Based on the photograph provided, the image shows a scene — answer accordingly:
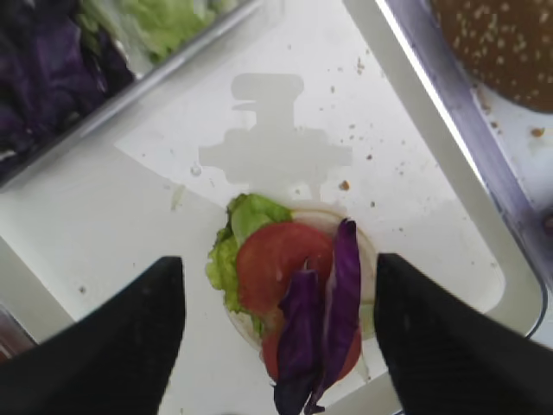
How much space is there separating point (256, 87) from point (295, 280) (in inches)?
4.12

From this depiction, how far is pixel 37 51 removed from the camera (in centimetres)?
20.0

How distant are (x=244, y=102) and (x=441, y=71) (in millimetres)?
106

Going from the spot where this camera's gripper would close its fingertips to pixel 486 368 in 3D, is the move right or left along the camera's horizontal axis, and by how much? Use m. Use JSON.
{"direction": "right", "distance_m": 0.030}

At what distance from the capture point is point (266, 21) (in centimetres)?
22.3

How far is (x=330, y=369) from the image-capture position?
0.215 meters

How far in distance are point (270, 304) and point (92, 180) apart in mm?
123

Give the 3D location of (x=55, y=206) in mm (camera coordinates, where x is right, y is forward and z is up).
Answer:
(-128, 246, -11)

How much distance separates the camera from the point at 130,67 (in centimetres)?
21.7

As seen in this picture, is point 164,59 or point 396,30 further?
point 396,30

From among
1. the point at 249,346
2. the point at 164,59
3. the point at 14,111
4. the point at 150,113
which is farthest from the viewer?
the point at 249,346

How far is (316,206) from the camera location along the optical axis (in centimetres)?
24.6

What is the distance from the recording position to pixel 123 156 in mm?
239

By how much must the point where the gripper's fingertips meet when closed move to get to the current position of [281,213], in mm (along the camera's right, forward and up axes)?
(1, 113, 13)

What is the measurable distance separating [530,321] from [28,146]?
0.286 metres

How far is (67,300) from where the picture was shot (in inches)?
10.22

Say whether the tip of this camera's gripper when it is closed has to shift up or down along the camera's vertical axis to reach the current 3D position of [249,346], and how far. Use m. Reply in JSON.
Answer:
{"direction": "down", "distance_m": 0.072}

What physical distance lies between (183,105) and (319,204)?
94mm

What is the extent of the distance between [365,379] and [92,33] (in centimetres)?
25.4

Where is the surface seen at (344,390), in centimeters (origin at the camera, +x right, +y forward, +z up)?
(4.3, 27.5, -13.1)

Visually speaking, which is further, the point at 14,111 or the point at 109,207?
the point at 109,207

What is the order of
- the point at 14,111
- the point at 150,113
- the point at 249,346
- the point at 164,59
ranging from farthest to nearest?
the point at 249,346 → the point at 150,113 → the point at 14,111 → the point at 164,59

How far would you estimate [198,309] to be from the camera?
261 millimetres

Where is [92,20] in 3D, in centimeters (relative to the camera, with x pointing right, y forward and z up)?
(-9.0, 20.8, 8.1)

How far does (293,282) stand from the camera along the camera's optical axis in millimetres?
213

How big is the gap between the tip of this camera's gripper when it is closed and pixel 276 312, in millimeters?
105

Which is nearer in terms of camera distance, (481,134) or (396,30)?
(396,30)
